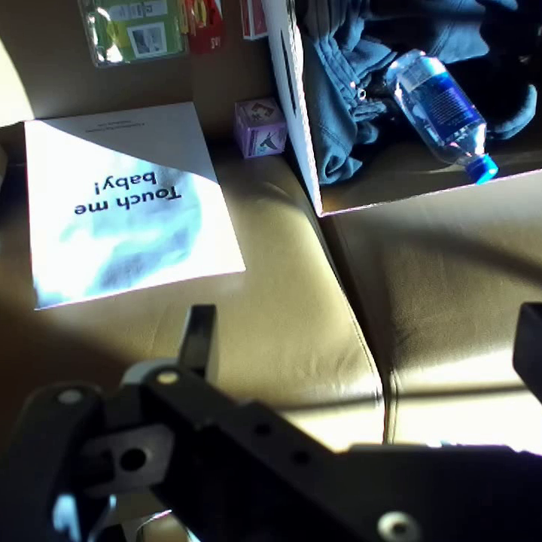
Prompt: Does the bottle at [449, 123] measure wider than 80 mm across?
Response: No.

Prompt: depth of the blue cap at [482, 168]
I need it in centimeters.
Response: The camera is 64.6 cm from the blue cap at [482, 168].

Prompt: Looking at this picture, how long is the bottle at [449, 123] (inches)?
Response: Around 7.3 in long.

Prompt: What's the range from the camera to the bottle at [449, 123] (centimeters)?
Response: Its depth is about 64.4 cm.

